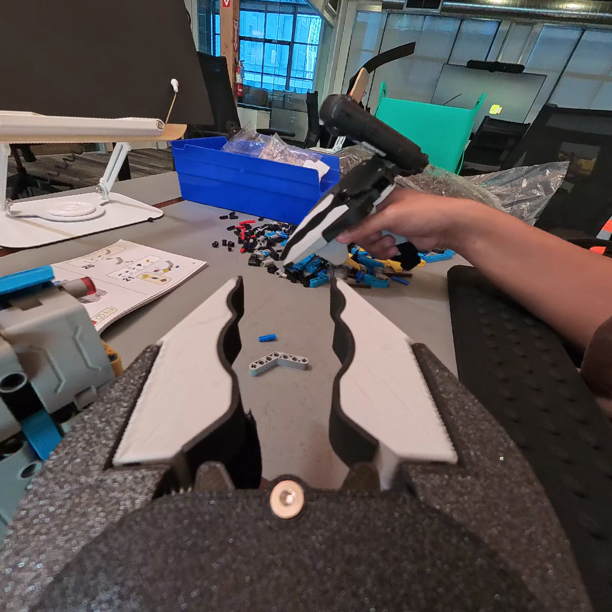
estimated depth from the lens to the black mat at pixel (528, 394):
24.2 centimeters
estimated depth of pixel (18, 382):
9.0 centimeters
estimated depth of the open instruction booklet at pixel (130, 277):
31.4 centimeters
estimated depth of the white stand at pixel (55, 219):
40.2 centimeters
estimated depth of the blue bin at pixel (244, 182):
52.7 centimeters
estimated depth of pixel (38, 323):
9.5 centimeters
